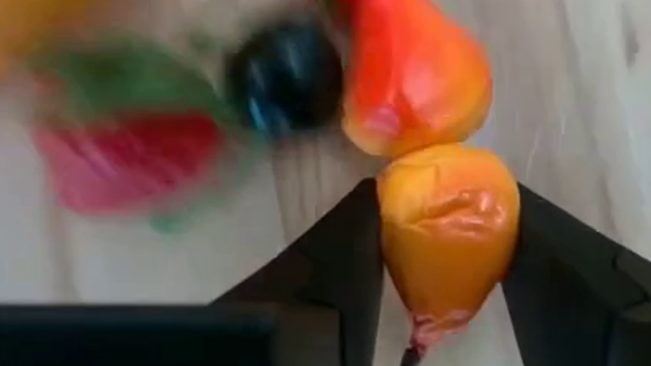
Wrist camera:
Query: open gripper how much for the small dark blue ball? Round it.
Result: 0.02 meters
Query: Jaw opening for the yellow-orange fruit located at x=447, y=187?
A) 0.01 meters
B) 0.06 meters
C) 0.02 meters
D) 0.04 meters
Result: C
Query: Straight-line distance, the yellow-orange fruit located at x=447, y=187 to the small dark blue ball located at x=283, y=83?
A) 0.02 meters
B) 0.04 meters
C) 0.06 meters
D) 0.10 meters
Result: B
